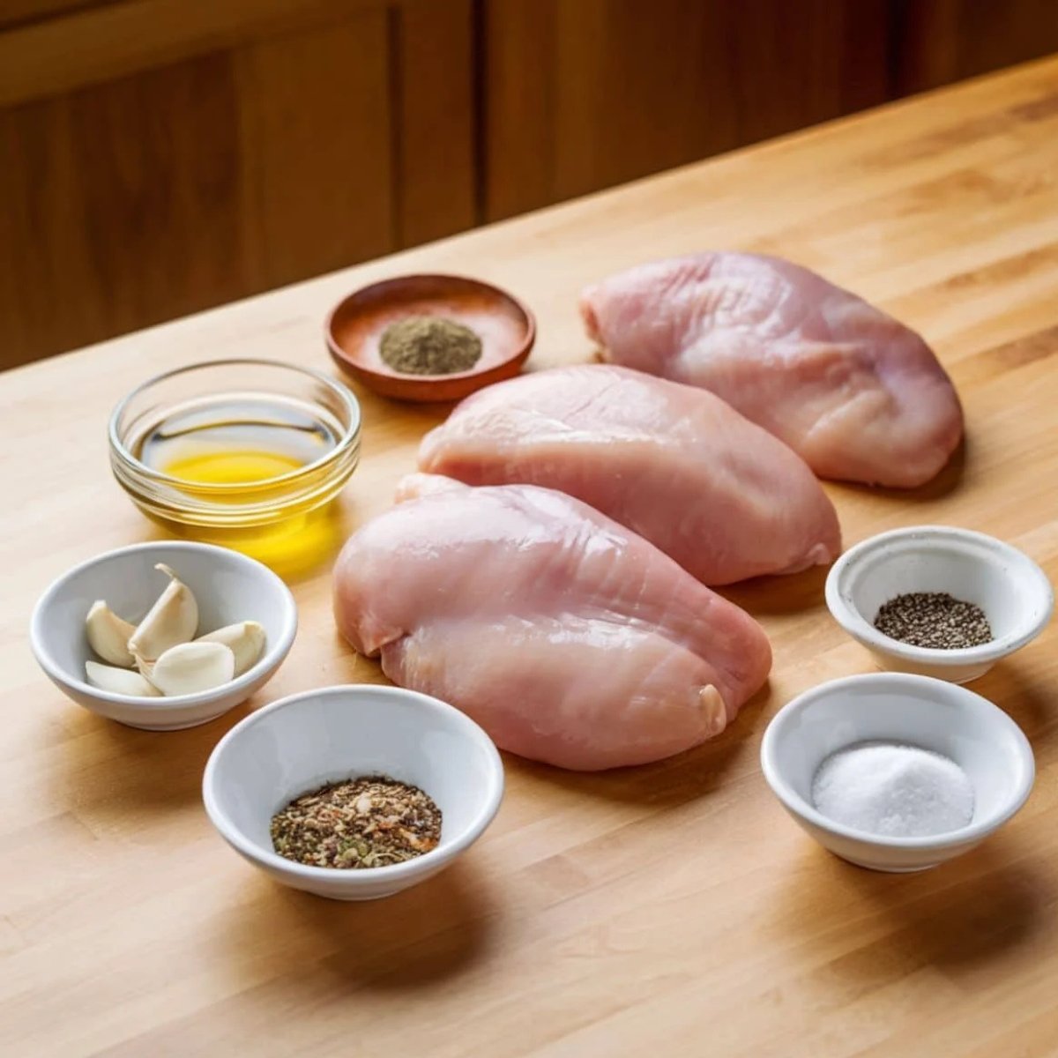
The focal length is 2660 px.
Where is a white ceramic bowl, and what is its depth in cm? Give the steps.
Location: (342, 753)
Opposite edges: (202, 785), (502, 768)
Size in pixels = √((502 - 202)² + (785 - 768)²) = 300 px
Actual size ≈ 10.8 cm
Depth = focal length × actual size / size in pixels = 2660 × 10.8 / 300 = 95.8 cm
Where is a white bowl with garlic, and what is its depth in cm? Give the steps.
Location: (163, 631)
Opposite edges: (32, 642), (296, 621)
Size in pixels = √((296 - 32)² + (642 - 621)²) = 265 px
Actual size ≈ 10.1 cm
Depth = focal length × actual size / size in pixels = 2660 × 10.1 / 265 = 101.4 cm
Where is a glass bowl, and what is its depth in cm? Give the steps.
Location: (236, 409)
Opposite edges: (109, 427), (348, 477)
Size in pixels = √((348 - 109)² + (477 - 427)²) = 244 px
Actual size ≈ 10.3 cm
Depth = focal length × actual size / size in pixels = 2660 × 10.3 / 244 = 112.3 cm
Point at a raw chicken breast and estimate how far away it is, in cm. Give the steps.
Location: (547, 624)
Opposite edges: (340, 555), (747, 697)
Size in pixels = √((747 - 340)² + (697 - 555)²) = 431 px
Actual size ≈ 16.4 cm
Depth = focal length × actual size / size in pixels = 2660 × 16.4 / 431 = 101.2 cm
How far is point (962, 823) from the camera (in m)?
0.932
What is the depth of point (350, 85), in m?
1.653
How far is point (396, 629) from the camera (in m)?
1.024
